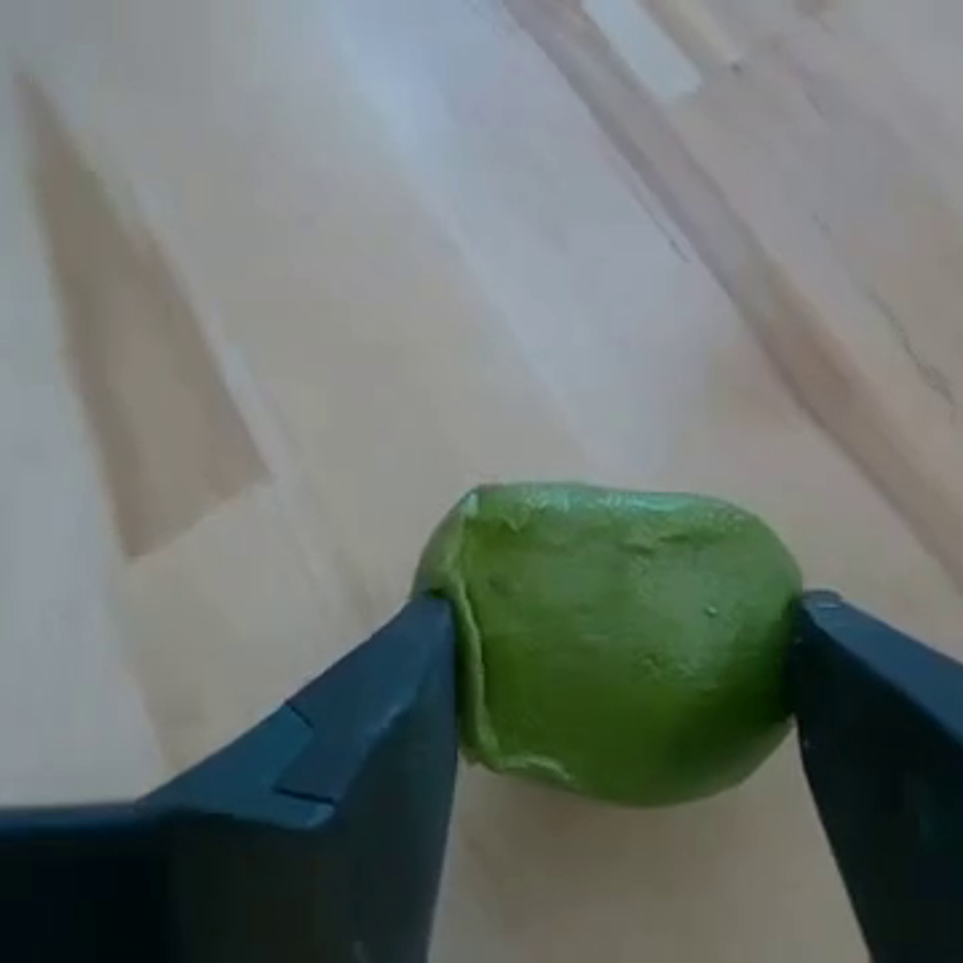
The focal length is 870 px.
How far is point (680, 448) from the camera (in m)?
0.135
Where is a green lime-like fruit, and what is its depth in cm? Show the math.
Pixel: (619, 589)
Endpoints: (589, 795), (617, 491)
Apparent span = √((617 − 589)² + (795 − 491)²) = 305 px
Physical span ≈ 3.6 cm
Distance from the camera = focal length × physical span ÷ apparent span = 870 × 3.6 ÷ 305 = 10.3 cm
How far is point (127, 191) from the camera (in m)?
0.164
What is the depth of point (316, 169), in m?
0.158
